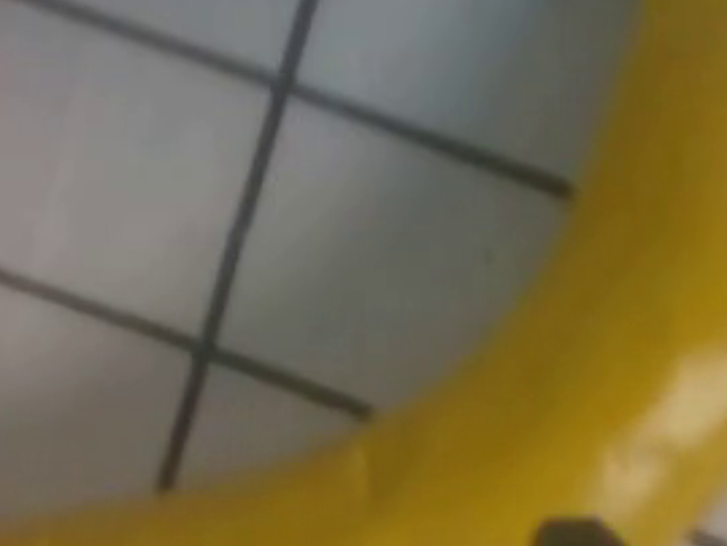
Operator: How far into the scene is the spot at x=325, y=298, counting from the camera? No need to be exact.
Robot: 0.26m
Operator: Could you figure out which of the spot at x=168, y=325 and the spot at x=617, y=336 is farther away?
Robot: the spot at x=168, y=325
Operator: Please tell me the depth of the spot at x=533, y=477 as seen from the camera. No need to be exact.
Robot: 0.22m
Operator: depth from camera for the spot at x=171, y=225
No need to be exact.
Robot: 0.27m
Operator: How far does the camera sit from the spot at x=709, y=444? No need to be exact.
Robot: 0.22m
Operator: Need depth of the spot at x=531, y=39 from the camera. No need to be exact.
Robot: 0.25m
